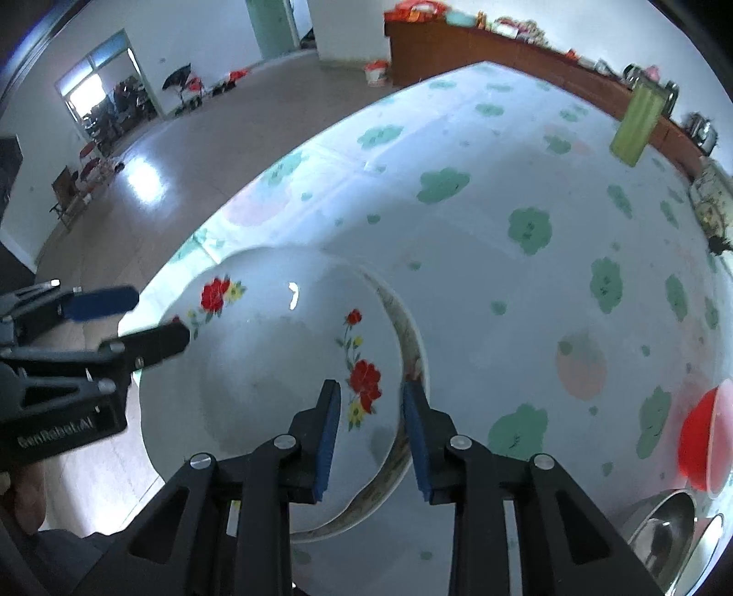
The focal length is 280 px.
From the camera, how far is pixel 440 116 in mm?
316

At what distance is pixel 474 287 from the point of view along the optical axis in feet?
0.659

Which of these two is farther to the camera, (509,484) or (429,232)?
(429,232)

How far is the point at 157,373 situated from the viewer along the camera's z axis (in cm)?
13.9

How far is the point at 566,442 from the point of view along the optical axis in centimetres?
14.5

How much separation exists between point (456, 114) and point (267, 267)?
355mm

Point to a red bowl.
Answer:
[703,440]

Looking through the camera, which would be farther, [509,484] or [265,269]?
[265,269]

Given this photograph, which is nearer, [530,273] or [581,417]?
[581,417]

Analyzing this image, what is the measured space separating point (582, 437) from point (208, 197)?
2.122m

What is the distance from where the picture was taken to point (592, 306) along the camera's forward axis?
18.2 centimetres

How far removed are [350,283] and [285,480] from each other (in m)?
0.104

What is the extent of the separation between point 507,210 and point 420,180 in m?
0.091

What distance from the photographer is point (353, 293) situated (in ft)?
0.482

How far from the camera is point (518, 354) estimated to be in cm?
17.6

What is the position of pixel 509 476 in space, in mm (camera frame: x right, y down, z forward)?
(41, 47, 65)

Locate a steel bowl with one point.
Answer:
[664, 527]

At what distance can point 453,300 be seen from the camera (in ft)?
0.650

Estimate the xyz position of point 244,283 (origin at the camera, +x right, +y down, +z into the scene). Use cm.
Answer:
(-8.1, -2.2, 17.0)
